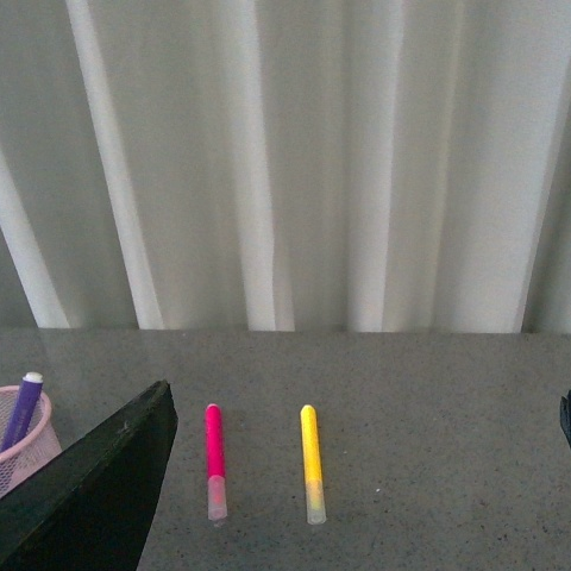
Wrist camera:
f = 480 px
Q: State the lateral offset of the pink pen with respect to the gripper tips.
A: Left: 11.2 cm
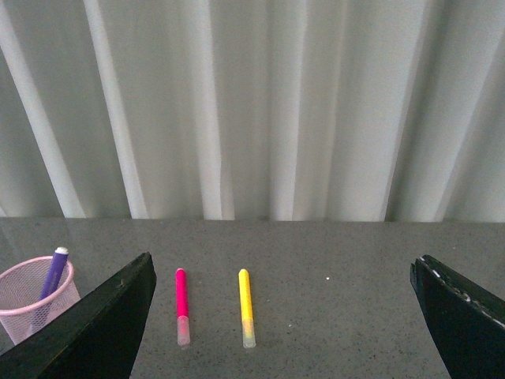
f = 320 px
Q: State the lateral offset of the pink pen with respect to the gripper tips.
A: Left: 11.5 cm
